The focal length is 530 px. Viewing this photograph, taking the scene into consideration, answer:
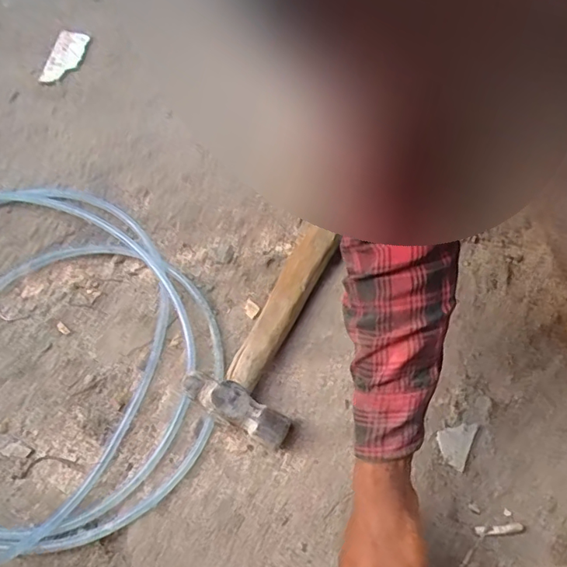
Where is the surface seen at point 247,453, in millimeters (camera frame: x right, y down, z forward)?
(-35, 165, 511)

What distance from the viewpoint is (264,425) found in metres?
0.490

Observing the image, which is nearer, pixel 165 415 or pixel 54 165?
pixel 165 415

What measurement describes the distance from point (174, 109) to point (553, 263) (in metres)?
0.527

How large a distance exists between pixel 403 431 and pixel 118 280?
0.380 m

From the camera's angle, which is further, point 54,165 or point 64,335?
point 54,165

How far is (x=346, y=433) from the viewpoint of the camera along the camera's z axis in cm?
52.0

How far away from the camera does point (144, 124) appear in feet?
2.280

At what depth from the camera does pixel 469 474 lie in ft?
1.676

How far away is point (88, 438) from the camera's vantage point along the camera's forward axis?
52.2 centimetres

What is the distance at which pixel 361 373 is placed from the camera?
0.417m

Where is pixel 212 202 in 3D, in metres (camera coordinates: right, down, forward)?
(-0.089, -0.101, 0.656)

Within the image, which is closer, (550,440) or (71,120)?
(550,440)

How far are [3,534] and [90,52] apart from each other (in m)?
0.619

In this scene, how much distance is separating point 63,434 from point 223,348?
0.590ft

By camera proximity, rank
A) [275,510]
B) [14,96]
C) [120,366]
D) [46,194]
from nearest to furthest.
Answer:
1. [275,510]
2. [120,366]
3. [46,194]
4. [14,96]

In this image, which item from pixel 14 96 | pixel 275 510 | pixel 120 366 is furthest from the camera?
pixel 14 96

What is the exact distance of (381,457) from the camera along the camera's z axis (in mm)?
402

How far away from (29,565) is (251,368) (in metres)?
0.268

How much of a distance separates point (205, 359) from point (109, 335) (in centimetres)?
11.6

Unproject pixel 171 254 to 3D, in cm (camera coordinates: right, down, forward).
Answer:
(-13.8, -3.6, 64.7)

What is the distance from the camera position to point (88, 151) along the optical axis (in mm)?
671

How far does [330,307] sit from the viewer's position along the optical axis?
0.585 m
